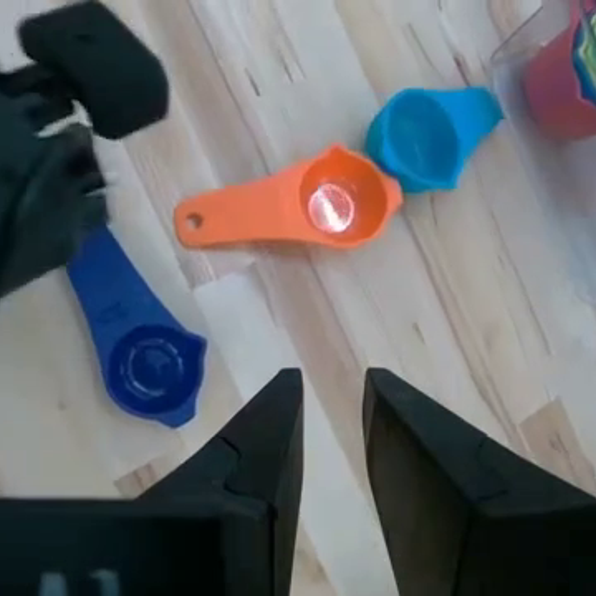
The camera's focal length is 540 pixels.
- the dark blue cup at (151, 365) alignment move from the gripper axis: Left: 8 cm and down: 9 cm
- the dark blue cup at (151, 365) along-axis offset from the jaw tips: 17 cm
